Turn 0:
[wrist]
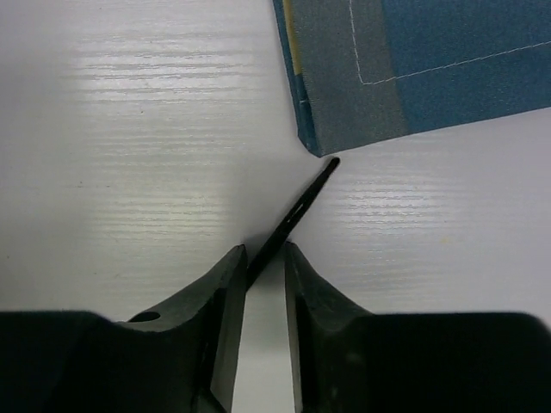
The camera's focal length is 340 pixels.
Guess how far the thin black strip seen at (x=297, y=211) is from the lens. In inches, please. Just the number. 5.6
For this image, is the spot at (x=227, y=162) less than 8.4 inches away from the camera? Yep
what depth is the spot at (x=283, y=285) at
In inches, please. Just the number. 6.3
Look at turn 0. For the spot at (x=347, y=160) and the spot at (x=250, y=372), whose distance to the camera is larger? spot at (x=250, y=372)
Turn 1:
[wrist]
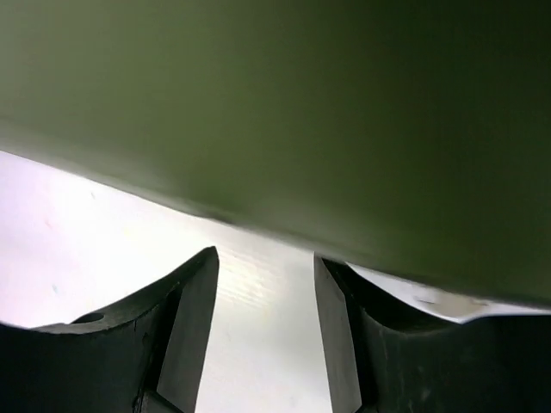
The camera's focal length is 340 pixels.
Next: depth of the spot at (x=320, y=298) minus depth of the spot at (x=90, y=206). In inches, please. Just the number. -6.3
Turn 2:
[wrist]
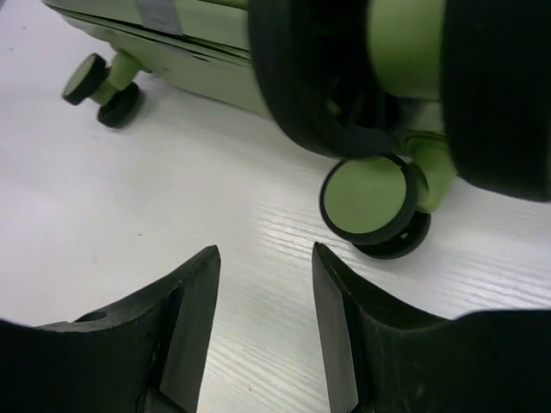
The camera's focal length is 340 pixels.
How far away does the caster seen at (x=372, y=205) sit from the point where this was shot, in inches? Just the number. 6.9
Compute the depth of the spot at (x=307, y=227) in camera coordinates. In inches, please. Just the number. 9.5
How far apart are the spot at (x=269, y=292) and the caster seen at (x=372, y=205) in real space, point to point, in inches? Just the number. 4.0
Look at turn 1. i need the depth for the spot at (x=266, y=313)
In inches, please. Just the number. 9.7
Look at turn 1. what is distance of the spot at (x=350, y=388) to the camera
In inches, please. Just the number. 2.9
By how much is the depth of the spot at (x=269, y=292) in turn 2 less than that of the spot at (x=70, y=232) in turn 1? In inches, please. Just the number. 1.9
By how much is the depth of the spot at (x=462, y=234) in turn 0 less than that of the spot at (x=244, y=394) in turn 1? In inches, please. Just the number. 3.9
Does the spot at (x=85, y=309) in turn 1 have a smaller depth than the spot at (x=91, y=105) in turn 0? Nope
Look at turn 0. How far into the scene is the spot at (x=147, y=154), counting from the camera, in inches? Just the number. 5.7
